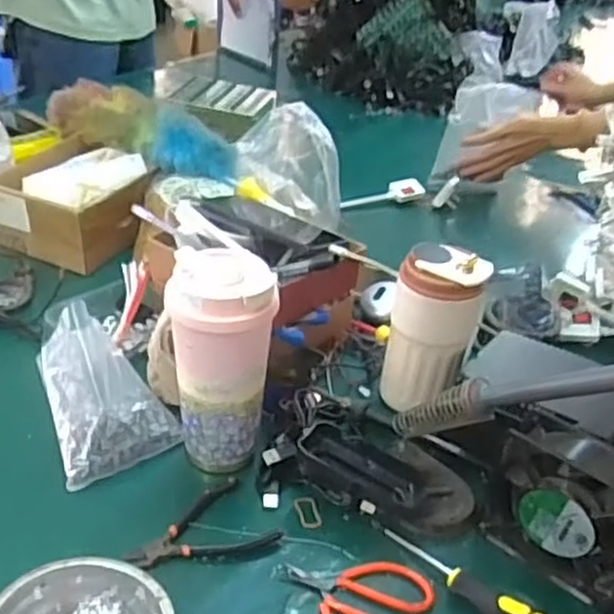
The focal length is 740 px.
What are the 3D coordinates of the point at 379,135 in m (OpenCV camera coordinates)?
(0.133, -0.314, 1.508)

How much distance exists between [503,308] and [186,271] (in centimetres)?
40.0

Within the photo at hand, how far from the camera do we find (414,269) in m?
0.676

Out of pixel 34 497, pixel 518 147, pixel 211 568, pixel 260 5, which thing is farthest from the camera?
pixel 260 5

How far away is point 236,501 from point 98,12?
1.121 m

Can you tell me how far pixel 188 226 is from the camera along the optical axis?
79.6 cm

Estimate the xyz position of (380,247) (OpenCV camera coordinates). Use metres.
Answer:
(0.110, -0.085, 1.185)

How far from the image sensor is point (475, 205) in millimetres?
1208

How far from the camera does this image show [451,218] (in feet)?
3.917

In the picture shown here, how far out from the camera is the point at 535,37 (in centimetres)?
167.2

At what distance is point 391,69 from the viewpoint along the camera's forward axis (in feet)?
4.925

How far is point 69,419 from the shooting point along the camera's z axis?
647 mm

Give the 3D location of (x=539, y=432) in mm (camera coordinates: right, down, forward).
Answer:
(177, 98, 574)

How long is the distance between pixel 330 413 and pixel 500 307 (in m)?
0.237

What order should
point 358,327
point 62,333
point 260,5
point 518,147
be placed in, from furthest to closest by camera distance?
point 260,5, point 518,147, point 358,327, point 62,333

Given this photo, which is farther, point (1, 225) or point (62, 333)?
point (1, 225)

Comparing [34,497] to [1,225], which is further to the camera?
[1,225]

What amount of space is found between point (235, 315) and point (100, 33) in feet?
3.384

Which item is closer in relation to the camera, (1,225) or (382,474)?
(382,474)

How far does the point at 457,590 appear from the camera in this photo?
554mm

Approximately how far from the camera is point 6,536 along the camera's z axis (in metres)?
0.578

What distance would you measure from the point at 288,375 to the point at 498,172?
0.601 metres

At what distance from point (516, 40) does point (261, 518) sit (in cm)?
139.5
